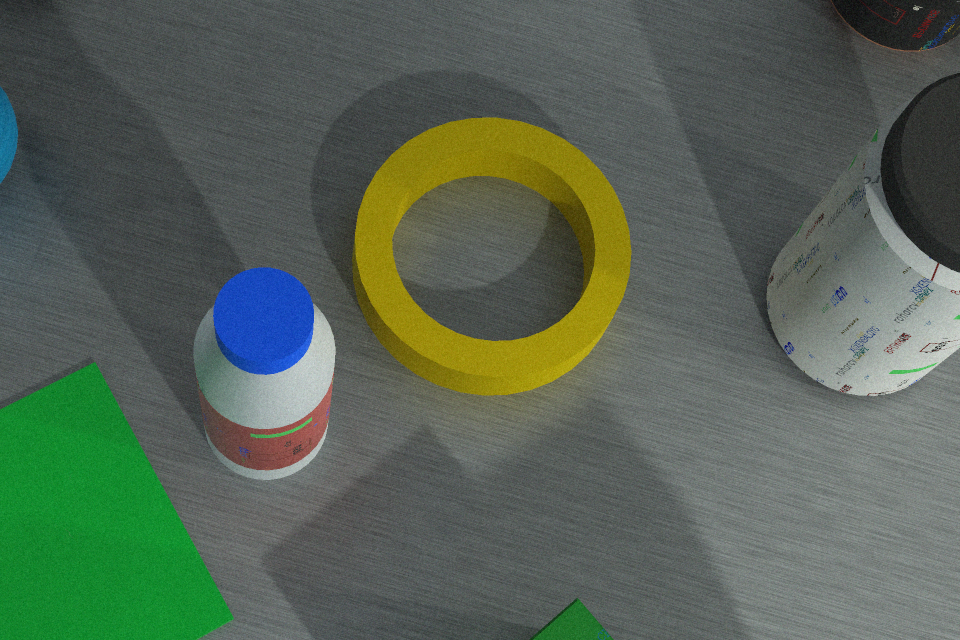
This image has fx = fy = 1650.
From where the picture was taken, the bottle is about 0.502 m away.
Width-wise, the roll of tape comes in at 0.102 m.
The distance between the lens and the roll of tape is 0.633 m.
